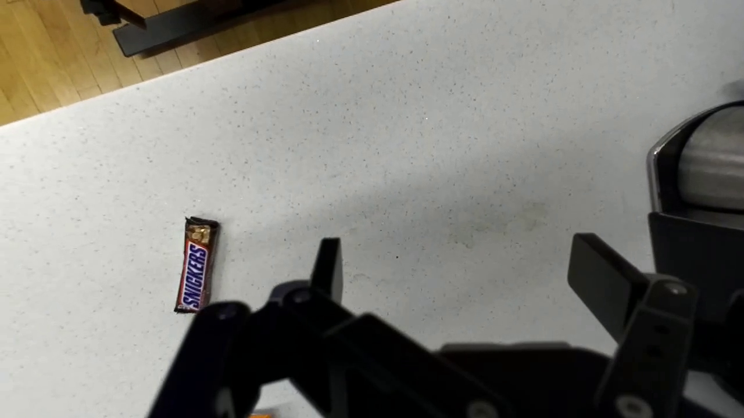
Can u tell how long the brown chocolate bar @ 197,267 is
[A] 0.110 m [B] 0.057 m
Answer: A
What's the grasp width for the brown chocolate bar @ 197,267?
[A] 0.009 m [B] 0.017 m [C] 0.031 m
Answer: C
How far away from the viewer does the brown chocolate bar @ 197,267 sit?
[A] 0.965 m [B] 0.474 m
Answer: B
